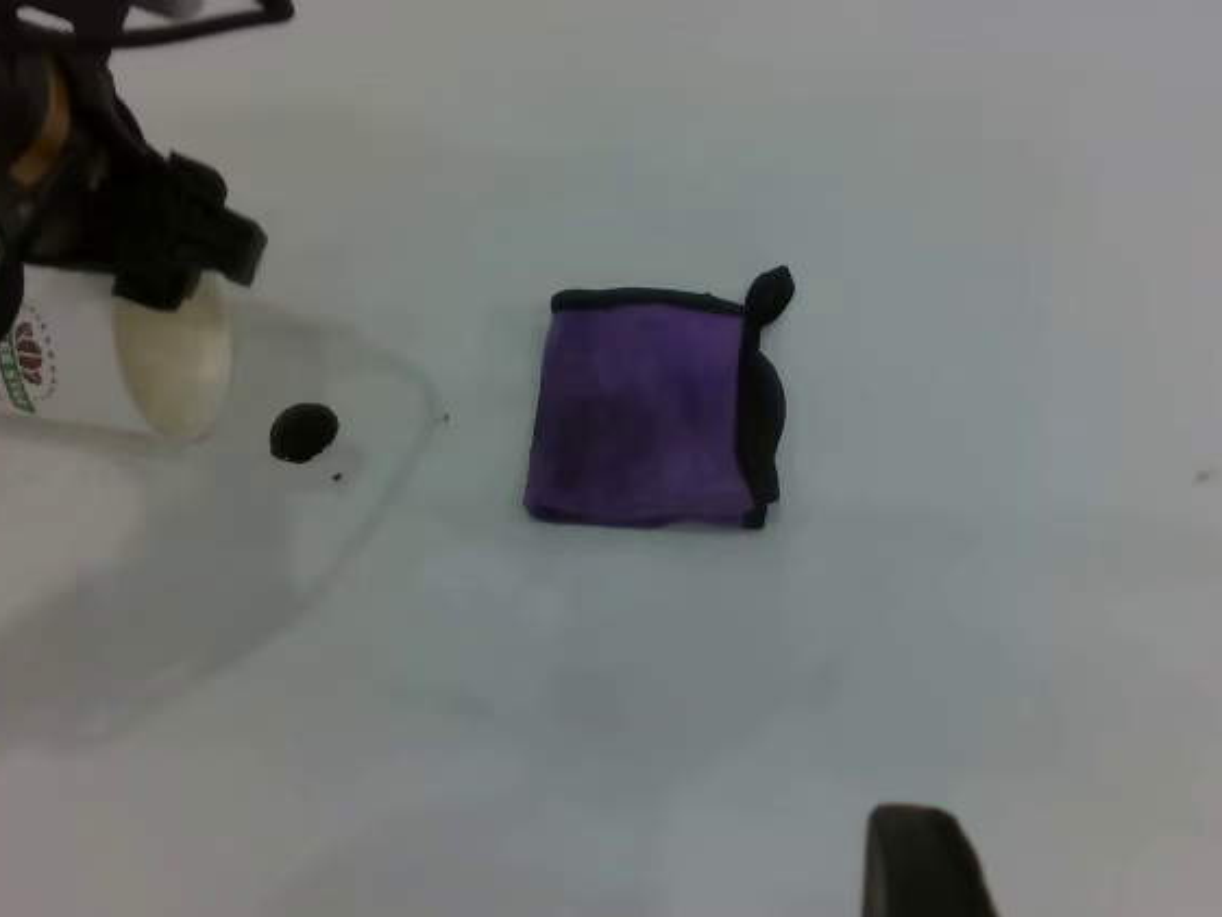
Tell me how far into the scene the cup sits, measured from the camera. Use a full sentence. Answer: From the viewpoint of this photo, the cup is 0.573 m away.
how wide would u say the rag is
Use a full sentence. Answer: Edge to edge, the rag spans 0.111 m.
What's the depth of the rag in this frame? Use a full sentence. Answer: The distance between the lens and the rag is 0.586 m.
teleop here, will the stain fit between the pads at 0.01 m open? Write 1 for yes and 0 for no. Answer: 0
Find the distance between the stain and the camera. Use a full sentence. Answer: The estimated depth of the stain from the camera is 0.610 m.
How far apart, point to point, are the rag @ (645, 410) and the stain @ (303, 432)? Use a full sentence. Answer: The direct distance between the rag and the stain works out to 0.159 m.
